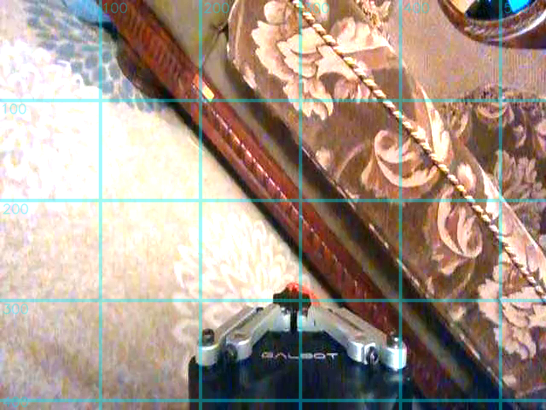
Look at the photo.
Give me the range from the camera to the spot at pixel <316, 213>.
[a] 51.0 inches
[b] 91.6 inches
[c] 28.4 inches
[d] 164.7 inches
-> [c]
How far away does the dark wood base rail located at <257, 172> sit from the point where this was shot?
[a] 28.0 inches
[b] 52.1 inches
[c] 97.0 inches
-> [a]
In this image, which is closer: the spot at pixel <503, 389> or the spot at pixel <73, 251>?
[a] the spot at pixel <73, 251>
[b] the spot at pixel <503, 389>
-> [a]
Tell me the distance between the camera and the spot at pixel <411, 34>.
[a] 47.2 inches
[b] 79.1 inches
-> [a]
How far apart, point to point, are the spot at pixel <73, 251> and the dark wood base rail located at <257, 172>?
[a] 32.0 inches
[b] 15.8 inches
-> [b]
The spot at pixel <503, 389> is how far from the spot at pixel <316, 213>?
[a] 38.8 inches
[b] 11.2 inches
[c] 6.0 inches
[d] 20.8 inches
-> [d]
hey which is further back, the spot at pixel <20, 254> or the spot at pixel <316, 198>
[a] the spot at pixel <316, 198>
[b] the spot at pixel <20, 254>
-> [a]
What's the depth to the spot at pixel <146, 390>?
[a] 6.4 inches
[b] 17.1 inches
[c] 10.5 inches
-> [b]
